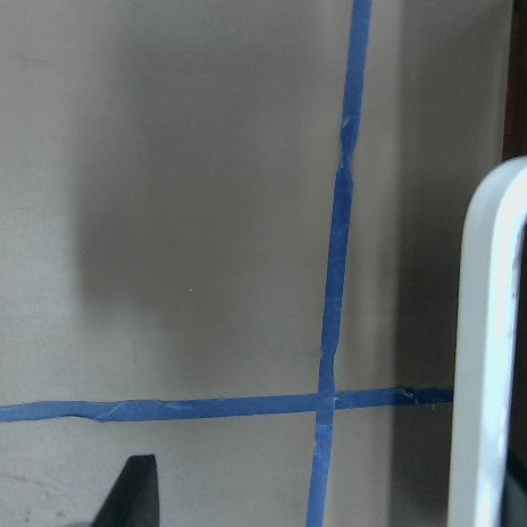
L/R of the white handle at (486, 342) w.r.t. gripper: Right
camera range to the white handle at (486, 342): 15.0 cm
